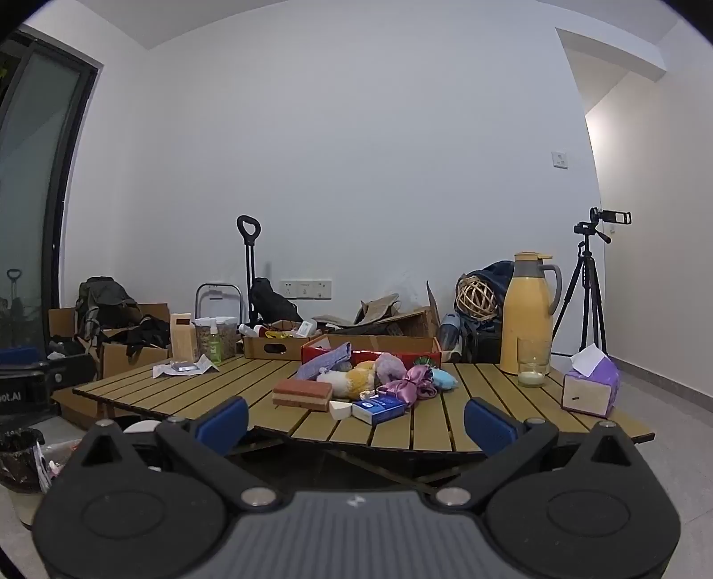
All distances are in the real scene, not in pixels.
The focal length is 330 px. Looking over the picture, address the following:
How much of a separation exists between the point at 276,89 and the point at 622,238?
112.75 inches

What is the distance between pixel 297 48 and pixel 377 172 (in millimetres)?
1008

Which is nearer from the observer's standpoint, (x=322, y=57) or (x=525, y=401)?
(x=525, y=401)

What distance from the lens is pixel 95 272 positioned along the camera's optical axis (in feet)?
5.366

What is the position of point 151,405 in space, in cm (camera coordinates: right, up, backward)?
(-40.5, -16.5, -54.5)

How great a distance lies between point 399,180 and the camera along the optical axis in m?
1.463

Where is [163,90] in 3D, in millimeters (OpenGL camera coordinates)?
(-1346, 1599, -1575)

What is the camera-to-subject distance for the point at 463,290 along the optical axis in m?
1.347

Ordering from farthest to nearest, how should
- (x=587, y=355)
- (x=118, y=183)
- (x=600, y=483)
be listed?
(x=118, y=183)
(x=587, y=355)
(x=600, y=483)

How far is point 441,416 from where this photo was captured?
545 millimetres

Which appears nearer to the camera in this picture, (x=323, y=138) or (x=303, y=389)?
(x=303, y=389)

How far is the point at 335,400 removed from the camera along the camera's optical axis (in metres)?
0.629

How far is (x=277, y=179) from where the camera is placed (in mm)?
1547

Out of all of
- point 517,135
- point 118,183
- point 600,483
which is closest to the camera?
point 600,483

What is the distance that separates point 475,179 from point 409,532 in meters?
1.631

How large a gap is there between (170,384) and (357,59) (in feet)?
5.934

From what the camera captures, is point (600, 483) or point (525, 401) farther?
point (525, 401)

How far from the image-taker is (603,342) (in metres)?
1.162

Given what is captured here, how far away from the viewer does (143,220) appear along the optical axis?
1676mm

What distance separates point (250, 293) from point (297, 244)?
1.186 feet

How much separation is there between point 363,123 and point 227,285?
1087mm

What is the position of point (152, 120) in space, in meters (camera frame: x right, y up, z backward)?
(-1.381, 1.351, -1.607)

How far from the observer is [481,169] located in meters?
1.396
